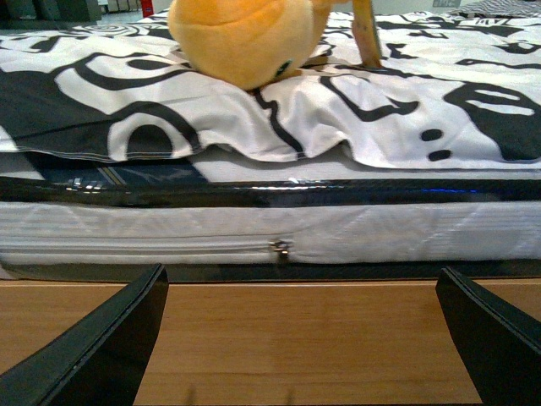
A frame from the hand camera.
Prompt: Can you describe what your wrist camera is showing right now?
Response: I'm facing the side of what looks like a bed, with a light wood panel at the bottom and a white mattress edge with dark trim above it. A black and white patterned cover lies on top, with an orange-yellow plush toy resting on it. Two dark gripper fingers reach in from the lower corners.

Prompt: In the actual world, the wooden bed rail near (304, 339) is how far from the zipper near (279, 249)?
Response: 9 centimetres

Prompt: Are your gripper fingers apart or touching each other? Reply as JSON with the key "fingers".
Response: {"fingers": "apart"}

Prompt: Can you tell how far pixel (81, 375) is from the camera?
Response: 6 centimetres

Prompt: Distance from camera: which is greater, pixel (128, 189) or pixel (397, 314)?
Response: Pixel (397, 314)

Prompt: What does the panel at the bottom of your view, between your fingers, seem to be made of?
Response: Light brown wood

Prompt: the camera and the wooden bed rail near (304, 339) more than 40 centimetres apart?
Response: No

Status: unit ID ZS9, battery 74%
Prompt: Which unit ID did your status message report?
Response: ZS9

